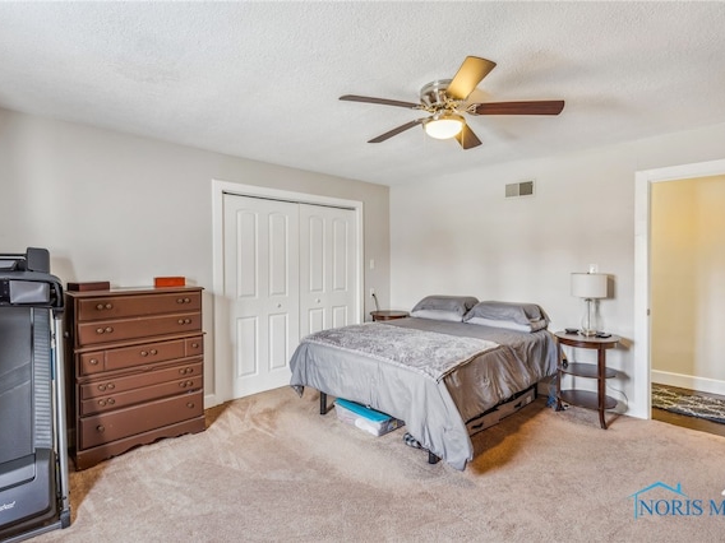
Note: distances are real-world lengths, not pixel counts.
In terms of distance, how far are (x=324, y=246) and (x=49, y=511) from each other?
325 centimetres

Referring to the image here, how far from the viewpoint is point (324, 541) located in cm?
188

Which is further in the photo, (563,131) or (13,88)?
(563,131)

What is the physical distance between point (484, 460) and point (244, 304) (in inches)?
101

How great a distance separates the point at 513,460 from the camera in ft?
8.49

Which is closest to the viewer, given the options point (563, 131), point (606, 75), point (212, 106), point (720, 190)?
point (606, 75)

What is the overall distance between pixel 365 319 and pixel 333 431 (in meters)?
2.13

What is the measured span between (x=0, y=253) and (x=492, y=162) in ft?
13.7

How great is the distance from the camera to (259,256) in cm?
400

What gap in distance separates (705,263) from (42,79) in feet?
18.5

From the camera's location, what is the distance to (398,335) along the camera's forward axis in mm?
3243

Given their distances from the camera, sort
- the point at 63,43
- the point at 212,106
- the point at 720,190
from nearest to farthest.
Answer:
the point at 63,43
the point at 212,106
the point at 720,190

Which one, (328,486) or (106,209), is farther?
(106,209)

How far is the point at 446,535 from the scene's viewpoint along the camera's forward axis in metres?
1.90

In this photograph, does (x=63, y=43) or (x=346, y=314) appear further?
(x=346, y=314)

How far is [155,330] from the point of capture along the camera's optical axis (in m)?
2.84

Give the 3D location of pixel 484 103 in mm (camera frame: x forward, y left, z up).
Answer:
(2040, -636, 877)

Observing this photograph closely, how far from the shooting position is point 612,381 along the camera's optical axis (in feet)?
11.4

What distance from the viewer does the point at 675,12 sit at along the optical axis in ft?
5.38

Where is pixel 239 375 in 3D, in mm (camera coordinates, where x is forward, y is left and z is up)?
(3861, 1222, -1031)

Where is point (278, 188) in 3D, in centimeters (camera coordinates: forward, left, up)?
(412, 89, 88)

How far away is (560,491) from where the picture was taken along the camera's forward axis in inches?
88.4

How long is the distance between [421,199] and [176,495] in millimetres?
3940
